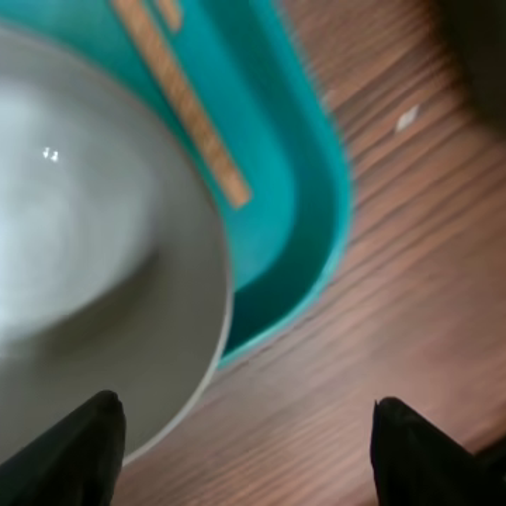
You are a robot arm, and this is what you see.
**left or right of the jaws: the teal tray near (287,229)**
right

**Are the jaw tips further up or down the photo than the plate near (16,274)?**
down

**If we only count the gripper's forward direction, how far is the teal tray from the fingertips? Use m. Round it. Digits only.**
0.08

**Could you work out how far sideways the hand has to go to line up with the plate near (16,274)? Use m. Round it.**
left 0.07

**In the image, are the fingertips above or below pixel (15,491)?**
above

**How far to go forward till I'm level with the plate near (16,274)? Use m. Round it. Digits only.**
0.06

